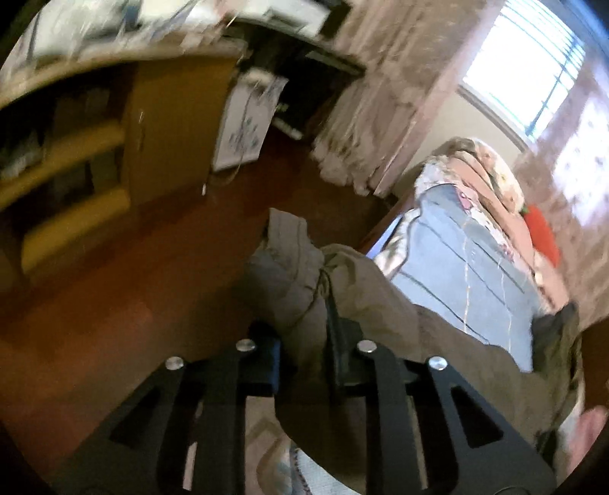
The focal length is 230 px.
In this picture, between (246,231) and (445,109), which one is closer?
(246,231)

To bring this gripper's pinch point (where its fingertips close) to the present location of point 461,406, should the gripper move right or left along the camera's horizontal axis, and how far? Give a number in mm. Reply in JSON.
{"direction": "right", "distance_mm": 47}

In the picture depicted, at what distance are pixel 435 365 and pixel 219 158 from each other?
1.043 meters

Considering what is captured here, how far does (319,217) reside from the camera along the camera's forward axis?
1102 mm

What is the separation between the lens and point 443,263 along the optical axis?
328mm

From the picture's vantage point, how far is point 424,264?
30.3 centimetres

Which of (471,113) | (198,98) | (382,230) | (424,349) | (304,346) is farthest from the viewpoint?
(471,113)

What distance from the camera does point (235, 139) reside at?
91.6 centimetres

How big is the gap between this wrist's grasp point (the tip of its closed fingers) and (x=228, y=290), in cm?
63.1

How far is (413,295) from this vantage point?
0.251 meters

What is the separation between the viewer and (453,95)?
0.936 m

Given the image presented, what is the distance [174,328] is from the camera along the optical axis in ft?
1.810

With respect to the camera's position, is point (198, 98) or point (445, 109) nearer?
point (198, 98)

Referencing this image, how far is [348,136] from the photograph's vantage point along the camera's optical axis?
132.0 centimetres

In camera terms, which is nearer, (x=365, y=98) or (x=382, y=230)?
(x=382, y=230)

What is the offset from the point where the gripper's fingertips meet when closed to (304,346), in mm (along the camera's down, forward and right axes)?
(7, -45, 0)

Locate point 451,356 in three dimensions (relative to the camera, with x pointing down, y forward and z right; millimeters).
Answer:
(102, 159, 130)

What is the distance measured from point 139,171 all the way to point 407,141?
1310mm

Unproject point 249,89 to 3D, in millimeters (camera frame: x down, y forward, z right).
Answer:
(-577, 737, -210)

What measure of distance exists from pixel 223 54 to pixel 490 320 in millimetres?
876

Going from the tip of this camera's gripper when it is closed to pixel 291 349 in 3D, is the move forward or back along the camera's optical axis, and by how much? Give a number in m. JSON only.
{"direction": "back", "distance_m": 0.045}

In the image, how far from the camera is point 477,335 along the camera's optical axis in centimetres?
24.7

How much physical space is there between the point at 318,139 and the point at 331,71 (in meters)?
0.506

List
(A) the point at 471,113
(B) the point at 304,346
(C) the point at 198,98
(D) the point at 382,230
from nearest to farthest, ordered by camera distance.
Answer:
1. (B) the point at 304,346
2. (D) the point at 382,230
3. (C) the point at 198,98
4. (A) the point at 471,113

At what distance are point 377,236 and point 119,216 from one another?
31.76 inches

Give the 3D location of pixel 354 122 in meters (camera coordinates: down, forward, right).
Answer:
(-0.719, 1.258, 0.298)

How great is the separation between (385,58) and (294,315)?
1452mm
